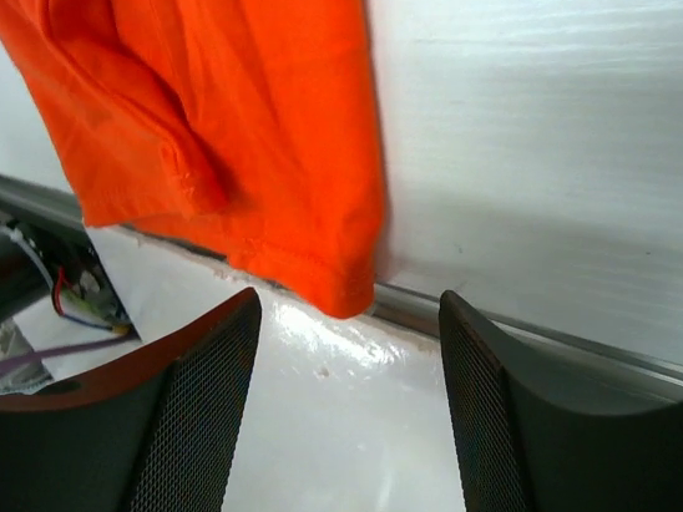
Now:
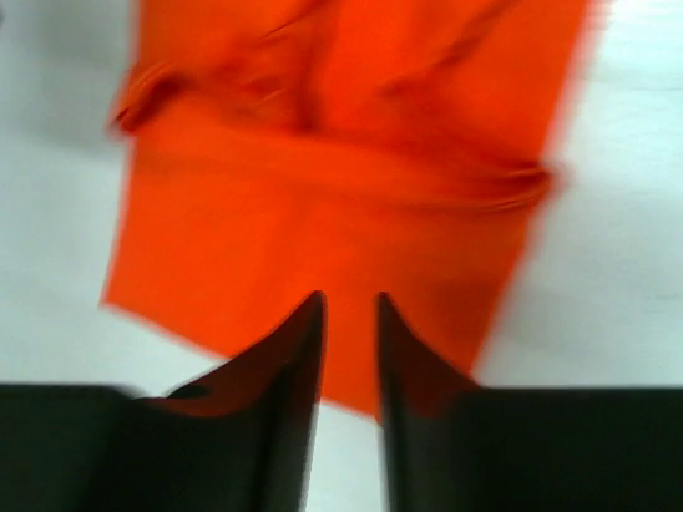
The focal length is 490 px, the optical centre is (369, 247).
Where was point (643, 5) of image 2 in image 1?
out of view
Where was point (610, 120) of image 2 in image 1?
out of view
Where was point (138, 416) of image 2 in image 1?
on the gripper
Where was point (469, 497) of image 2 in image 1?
on the gripper
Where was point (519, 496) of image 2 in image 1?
on the gripper
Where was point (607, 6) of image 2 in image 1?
out of view
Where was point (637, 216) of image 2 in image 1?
out of view
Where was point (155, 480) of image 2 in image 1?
on the gripper
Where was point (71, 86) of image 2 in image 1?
out of view
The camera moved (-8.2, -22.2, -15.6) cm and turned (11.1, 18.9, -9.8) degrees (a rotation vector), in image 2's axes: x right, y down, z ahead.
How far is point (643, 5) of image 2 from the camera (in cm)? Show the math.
Match in image 1: out of view, so can't triangulate
Depth ~ 18.8 cm
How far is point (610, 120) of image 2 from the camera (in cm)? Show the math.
Match in image 1: out of view, so can't triangulate
Depth ~ 20.3 cm
